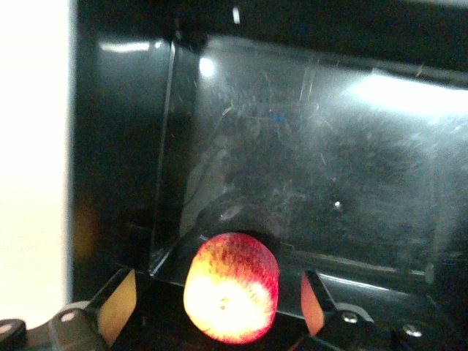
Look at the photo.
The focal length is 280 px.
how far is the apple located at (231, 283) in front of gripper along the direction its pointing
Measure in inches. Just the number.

1

